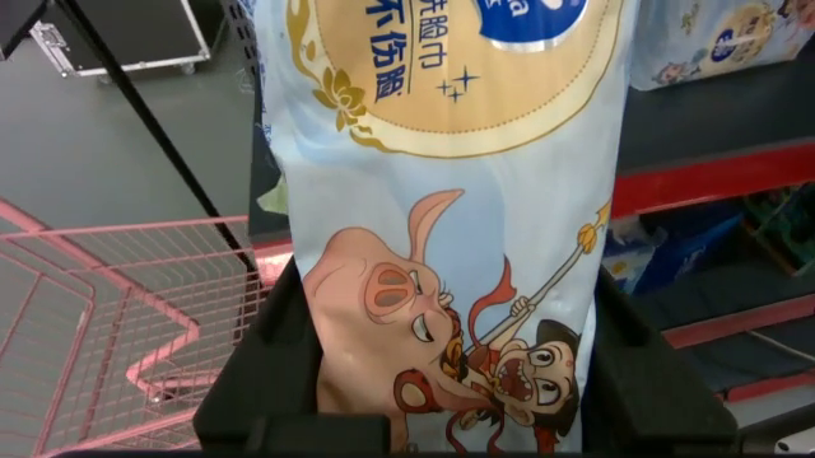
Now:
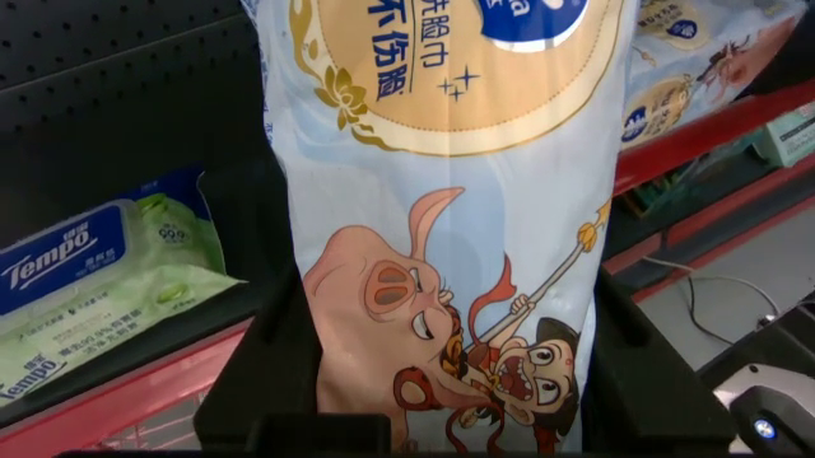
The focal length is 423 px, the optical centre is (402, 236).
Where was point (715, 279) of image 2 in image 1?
out of view
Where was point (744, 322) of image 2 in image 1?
out of view
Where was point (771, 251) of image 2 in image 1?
out of view
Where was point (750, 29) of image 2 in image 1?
out of view
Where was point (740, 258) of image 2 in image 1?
out of view
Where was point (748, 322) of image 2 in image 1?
out of view
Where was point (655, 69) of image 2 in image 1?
out of view
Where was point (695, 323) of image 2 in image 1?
out of view
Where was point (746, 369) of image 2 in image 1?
out of view
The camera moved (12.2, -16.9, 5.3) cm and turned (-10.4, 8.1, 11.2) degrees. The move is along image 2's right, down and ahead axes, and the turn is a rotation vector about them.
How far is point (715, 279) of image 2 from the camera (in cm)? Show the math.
Match in image 1: out of view, so can't triangulate
Depth: about 121.0 cm
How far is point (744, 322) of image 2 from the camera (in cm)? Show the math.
Match in image 1: out of view, so can't triangulate
Depth: about 115.6 cm
